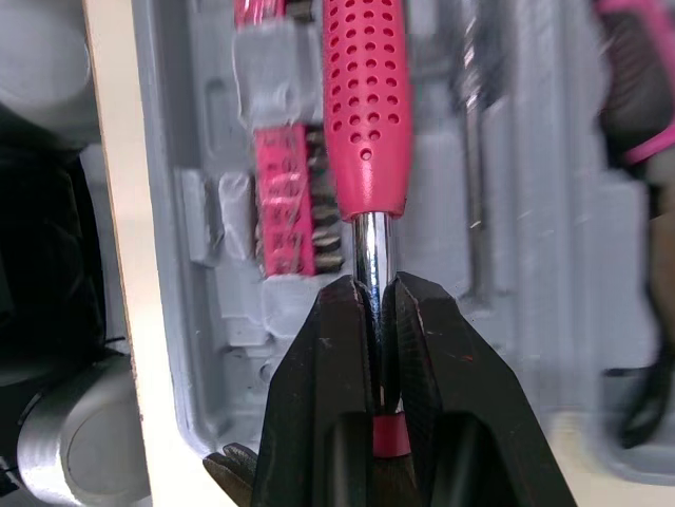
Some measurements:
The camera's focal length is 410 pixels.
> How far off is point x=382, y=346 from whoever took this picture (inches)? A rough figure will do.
From the lens, point x=382, y=346 is about 4 inches away.
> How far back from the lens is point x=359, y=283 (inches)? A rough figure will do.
Seen from the camera, point x=359, y=283 lies at a depth of 4 inches.
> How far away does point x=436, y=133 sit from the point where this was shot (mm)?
From the viewpoint of this photo, point x=436, y=133 is 123 millimetres away.
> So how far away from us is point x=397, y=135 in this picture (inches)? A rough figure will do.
Point x=397, y=135 has a depth from the camera of 4 inches.
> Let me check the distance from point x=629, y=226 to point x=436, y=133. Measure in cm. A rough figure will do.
distance from point x=629, y=226 to point x=436, y=133 is roughly 6 centimetres
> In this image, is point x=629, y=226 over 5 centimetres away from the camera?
Yep.
